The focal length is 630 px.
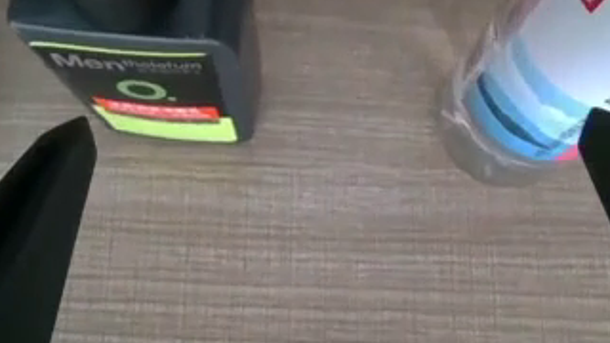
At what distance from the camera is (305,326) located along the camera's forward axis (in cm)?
24.5

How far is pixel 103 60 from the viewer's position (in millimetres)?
188

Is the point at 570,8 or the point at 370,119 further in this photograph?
the point at 370,119

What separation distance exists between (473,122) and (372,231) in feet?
0.194

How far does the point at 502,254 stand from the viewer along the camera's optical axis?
256 millimetres

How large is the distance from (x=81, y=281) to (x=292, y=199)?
0.091m

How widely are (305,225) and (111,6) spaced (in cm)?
12.5

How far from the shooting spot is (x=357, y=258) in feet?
0.828

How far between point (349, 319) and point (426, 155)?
2.97 inches

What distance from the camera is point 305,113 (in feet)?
0.872

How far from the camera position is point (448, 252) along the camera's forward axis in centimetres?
25.5

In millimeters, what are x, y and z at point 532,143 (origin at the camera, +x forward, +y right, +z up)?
(219, 80, 10)

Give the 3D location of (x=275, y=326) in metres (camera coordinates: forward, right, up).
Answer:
(0.245, -0.011, -0.061)

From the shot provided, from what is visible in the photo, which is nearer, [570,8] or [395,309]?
[570,8]

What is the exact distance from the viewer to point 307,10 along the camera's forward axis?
277 mm

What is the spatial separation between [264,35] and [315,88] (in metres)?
0.034

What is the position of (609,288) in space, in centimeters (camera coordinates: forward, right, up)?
(25.5, 12.3, -4.8)

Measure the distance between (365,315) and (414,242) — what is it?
0.117 ft

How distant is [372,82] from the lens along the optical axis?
271 millimetres

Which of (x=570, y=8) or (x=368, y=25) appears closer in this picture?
(x=570, y=8)

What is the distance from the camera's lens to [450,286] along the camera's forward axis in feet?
0.826
